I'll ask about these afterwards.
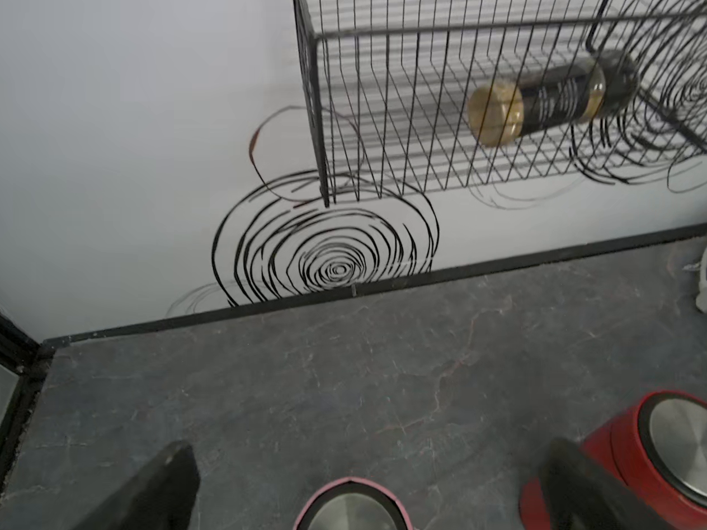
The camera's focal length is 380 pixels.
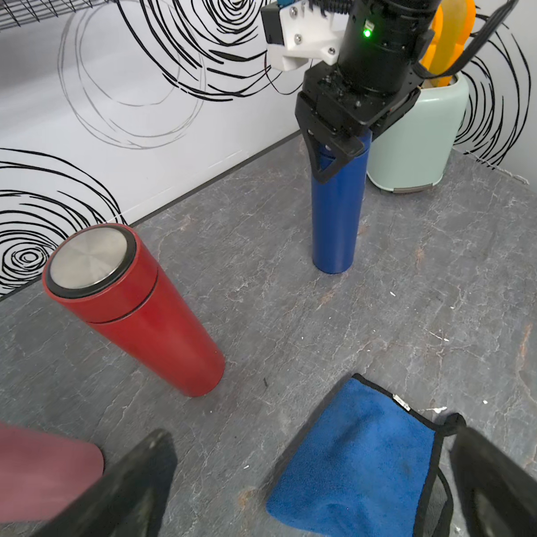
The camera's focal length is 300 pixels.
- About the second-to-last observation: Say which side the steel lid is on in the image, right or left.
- right
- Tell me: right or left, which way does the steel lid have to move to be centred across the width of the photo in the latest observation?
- right
